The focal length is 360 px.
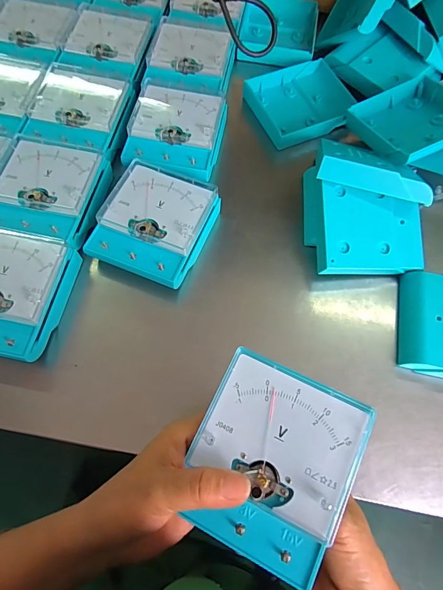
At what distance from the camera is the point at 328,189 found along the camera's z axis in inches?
14.04

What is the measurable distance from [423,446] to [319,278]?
0.587 feet

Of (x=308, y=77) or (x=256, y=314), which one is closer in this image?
(x=256, y=314)

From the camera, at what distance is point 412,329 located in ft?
1.132

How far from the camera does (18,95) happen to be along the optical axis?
15.98 inches

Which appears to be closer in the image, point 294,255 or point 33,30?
point 294,255

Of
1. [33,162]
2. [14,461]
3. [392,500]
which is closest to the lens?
[392,500]

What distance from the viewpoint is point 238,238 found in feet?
1.265

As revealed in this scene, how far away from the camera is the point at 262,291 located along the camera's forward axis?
1.210 feet

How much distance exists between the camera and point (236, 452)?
231 mm

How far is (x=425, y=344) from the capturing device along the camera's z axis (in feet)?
1.100

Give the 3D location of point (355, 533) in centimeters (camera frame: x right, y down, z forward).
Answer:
(8.9, 15.9, 23.7)

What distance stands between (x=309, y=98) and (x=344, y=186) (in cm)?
18.5

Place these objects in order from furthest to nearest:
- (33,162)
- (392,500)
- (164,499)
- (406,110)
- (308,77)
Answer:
(308,77)
(406,110)
(33,162)
(392,500)
(164,499)

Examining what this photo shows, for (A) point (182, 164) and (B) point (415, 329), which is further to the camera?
(A) point (182, 164)

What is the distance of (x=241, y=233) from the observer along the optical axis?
388 mm

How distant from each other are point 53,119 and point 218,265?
0.257 metres

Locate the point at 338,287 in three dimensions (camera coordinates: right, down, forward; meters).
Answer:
(0.122, -0.008, 0.371)

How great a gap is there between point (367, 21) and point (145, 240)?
373mm

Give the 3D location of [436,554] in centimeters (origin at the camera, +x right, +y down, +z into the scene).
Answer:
(56.1, 67.8, 92.8)

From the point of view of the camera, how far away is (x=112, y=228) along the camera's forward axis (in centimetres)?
35.3

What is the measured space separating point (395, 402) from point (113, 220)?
32.1 centimetres

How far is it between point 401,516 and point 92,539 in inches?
41.29
